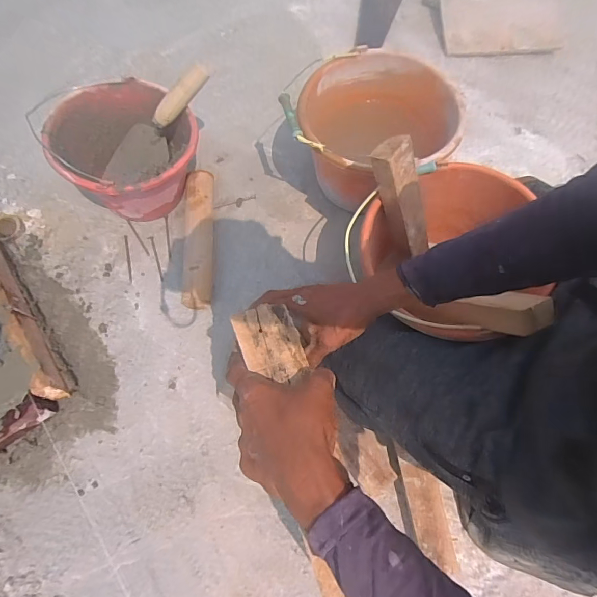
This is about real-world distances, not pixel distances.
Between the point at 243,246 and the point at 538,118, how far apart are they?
2.610 feet

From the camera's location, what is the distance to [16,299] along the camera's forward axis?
2.245ft

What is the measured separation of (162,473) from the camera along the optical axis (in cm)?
65.9

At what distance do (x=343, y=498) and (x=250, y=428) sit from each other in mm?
101

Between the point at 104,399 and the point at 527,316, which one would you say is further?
the point at 104,399

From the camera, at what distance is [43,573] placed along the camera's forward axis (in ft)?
1.951

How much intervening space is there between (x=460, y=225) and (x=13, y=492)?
2.820 feet

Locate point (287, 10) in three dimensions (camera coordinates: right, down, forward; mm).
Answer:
(-31, -786, 1105)

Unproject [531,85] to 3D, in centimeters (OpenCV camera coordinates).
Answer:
(59.2, -54.1, 102.7)

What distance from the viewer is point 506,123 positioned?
3.215ft

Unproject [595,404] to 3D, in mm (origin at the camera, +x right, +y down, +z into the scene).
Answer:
(264, 94, 359)

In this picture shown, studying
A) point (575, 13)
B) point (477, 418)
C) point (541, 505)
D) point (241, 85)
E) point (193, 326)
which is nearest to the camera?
point (541, 505)

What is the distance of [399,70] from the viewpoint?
0.764 metres

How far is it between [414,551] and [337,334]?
0.226 m

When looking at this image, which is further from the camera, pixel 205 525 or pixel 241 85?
pixel 241 85

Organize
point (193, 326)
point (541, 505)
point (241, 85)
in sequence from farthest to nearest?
point (241, 85), point (193, 326), point (541, 505)

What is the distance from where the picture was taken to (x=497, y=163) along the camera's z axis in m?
0.946

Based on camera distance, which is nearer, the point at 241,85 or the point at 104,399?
the point at 104,399

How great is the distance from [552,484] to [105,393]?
64.1cm

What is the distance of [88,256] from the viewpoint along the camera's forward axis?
0.787 metres

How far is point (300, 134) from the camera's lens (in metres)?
0.652

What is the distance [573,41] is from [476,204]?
2.576ft

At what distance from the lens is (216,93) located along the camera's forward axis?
0.950 meters
